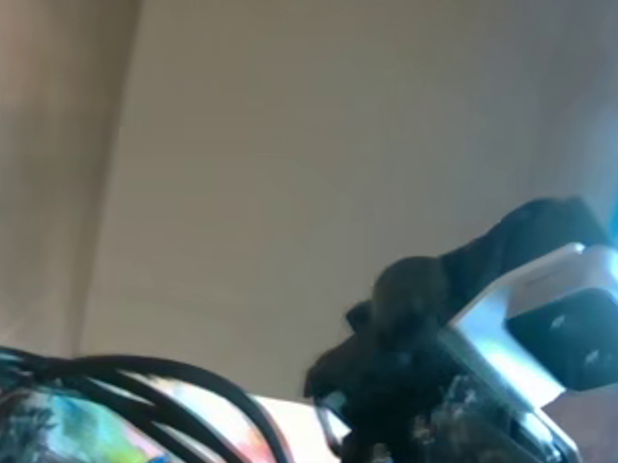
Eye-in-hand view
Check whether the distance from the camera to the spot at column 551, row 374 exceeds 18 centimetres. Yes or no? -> yes
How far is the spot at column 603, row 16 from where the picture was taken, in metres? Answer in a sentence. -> Measured from the camera, the spot at column 603, row 16 is 0.953 metres away.
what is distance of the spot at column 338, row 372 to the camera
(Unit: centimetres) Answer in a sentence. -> The distance between the lens and the spot at column 338, row 372 is 26.6 centimetres.
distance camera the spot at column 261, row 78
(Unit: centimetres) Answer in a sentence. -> Along the camera's viewing axis, the spot at column 261, row 78 is 94.8 centimetres out.
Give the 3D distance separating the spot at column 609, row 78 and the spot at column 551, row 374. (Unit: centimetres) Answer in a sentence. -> The distance of the spot at column 609, row 78 from the spot at column 551, row 374 is about 83.6 centimetres.
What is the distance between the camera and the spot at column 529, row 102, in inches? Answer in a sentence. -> Seen from the camera, the spot at column 529, row 102 lies at a depth of 38.1 inches.
